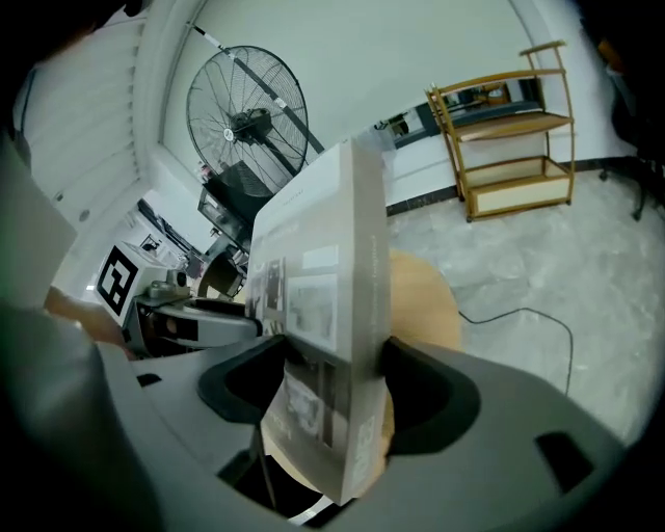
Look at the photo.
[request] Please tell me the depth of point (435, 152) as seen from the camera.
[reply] 72.8 cm
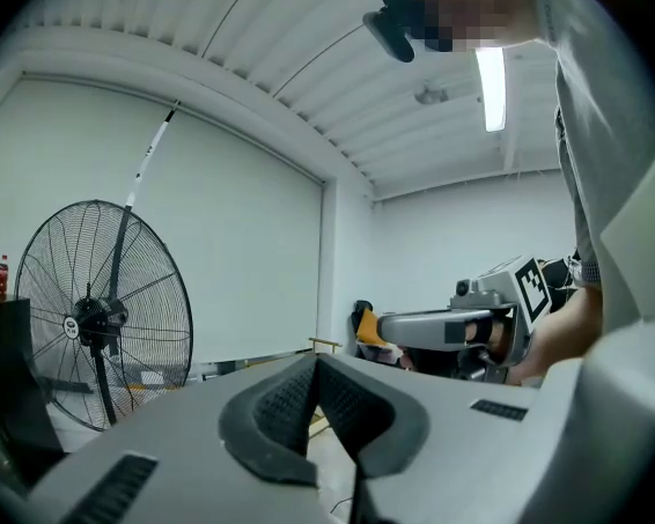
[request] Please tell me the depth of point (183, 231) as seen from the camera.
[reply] 95.6 cm
